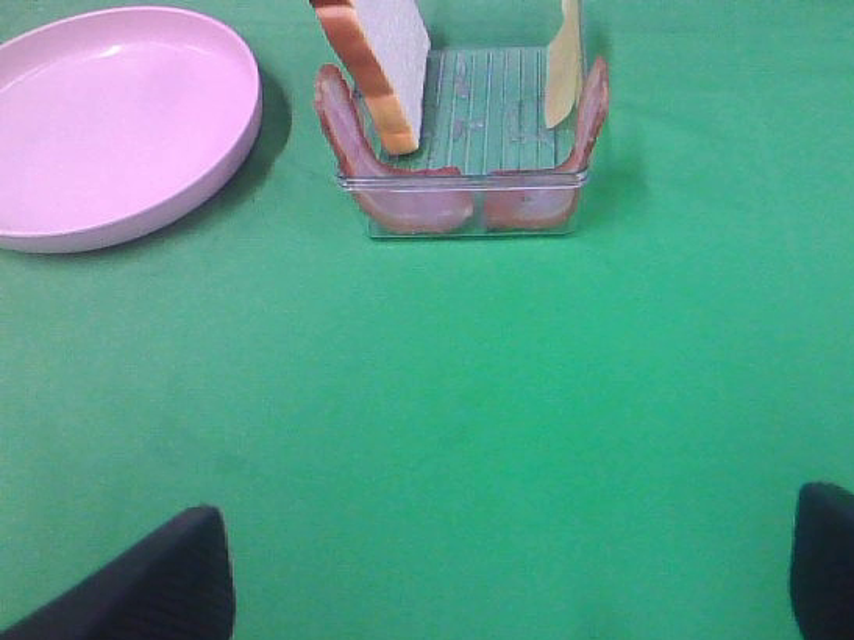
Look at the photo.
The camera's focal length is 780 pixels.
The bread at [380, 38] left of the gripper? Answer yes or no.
yes

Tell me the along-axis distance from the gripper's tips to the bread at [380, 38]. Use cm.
about 36.3 centimeters

